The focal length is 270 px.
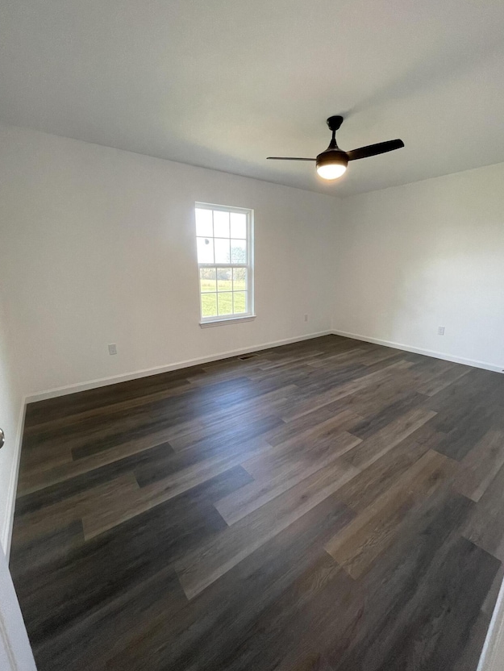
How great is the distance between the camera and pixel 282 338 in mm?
4761

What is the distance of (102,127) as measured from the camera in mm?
2426

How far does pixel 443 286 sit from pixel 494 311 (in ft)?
2.23

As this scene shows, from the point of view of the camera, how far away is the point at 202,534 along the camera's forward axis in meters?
1.42

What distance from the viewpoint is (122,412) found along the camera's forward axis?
2589 millimetres

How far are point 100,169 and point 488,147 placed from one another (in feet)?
13.0

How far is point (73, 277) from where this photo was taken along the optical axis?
2830 mm

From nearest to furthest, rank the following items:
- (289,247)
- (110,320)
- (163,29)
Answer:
1. (163,29)
2. (110,320)
3. (289,247)

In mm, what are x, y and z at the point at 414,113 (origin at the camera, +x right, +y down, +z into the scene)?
(1298, -1776, 2216)

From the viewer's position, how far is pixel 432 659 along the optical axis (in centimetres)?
97

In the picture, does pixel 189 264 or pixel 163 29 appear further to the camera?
pixel 189 264

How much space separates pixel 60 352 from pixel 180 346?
1307 millimetres

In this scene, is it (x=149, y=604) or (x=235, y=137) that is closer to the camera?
(x=149, y=604)

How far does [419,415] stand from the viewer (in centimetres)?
250

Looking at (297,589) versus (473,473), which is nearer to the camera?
(297,589)

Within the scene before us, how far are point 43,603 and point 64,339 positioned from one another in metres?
2.32

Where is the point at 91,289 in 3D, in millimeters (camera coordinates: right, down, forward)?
(-1718, -484, 2946)

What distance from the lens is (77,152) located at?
2684mm

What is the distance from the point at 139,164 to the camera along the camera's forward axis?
3008 millimetres

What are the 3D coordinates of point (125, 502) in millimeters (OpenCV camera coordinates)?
(-751, 990, 1617)

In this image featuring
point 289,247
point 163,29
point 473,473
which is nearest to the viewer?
point 163,29

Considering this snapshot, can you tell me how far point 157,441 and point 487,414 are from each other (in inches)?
117

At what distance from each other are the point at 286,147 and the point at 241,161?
0.63m
